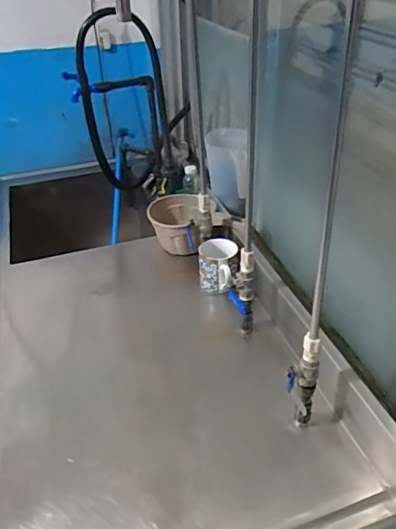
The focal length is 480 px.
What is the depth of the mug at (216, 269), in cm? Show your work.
Edges: (218, 238), (218, 293)
Actual size ≈ 13.0 cm
Apparent size = 293 − 238 = 55 px
Distance = focal length × actual size ÷ apparent size = 480 × 13.0 ÷ 55 = 113.5 cm
